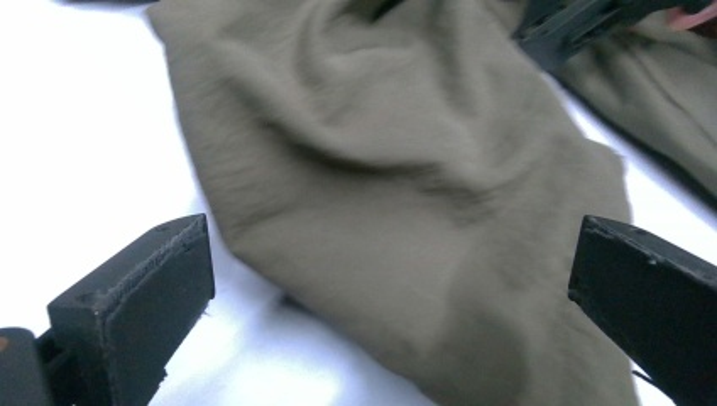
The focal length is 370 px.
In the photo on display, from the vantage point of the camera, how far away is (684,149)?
194 millimetres

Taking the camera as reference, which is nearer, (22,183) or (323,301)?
(323,301)

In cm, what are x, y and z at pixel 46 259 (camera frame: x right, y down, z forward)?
(-10.3, 1.9, 12.0)

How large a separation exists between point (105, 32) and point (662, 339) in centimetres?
24.0

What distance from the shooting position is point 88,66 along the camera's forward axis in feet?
0.548

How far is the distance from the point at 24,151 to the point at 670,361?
20.6cm

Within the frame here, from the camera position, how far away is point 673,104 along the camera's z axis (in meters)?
0.212

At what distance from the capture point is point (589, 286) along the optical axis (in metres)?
0.085

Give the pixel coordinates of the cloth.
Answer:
(406, 170)

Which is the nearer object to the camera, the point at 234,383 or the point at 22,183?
the point at 234,383

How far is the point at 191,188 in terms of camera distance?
14.3 centimetres

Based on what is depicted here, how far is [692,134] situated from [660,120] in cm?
1.7

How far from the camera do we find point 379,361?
10.5cm

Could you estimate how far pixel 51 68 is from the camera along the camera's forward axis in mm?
163

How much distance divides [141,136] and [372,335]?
0.408 feet

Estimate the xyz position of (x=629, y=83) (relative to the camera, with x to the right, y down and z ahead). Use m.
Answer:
(0.161, -0.071, 0.216)

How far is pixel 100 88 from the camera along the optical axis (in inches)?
6.34

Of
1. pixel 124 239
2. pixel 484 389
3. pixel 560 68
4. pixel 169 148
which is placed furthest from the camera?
pixel 560 68
